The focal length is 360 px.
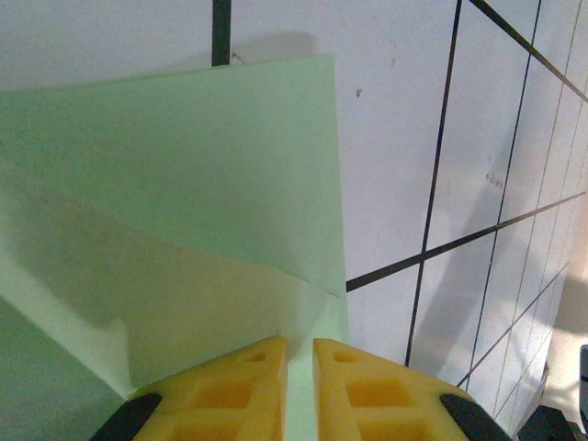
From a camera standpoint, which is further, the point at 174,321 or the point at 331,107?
the point at 331,107

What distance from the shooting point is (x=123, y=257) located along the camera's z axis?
6.2cm

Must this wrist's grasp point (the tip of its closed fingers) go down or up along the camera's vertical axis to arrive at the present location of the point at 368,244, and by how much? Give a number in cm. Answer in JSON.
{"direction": "up", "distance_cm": 2.7}

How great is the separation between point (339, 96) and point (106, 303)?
71 millimetres

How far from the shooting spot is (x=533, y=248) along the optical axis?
0.312m

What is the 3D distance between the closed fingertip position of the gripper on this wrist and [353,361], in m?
0.021

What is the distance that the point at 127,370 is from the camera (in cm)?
6.6

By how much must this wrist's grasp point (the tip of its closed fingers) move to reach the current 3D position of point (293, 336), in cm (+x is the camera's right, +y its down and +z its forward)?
(-0.1, -0.4, 0.4)

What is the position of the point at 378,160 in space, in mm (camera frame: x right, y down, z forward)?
(27, -19, 112)

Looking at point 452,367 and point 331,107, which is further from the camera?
point 452,367

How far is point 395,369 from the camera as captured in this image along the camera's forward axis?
2.83 inches

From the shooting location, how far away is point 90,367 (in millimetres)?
62

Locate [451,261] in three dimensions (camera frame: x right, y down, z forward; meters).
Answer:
(0.076, 0.019, 0.174)

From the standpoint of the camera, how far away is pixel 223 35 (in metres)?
0.067

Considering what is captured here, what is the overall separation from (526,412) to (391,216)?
1.843 ft

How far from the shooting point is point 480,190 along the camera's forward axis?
0.185 meters

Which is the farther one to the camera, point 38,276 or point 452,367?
point 452,367

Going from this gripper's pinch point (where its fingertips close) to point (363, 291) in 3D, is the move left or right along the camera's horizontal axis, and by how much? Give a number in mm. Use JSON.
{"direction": "right", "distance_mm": 22}

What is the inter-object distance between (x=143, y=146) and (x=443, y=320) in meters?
0.170

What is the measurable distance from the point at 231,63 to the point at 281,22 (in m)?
0.016

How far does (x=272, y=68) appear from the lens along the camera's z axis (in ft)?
0.250

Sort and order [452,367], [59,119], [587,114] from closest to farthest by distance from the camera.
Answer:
[59,119] → [452,367] → [587,114]

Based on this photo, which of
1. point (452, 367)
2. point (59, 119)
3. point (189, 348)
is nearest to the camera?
point (59, 119)

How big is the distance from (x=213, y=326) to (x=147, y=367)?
1.5 cm

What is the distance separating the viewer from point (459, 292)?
192mm

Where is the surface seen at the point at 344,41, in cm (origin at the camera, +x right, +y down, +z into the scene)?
(1.3, -4.5, 9.0)

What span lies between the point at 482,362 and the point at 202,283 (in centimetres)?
26.1
